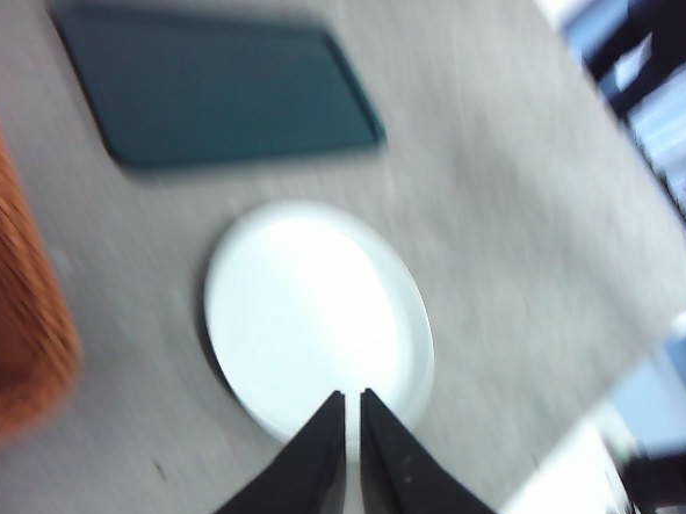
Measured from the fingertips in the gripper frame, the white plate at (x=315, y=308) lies 3.0 centimeters to the left, 8.7 centimeters down and 25.7 centimeters forward.
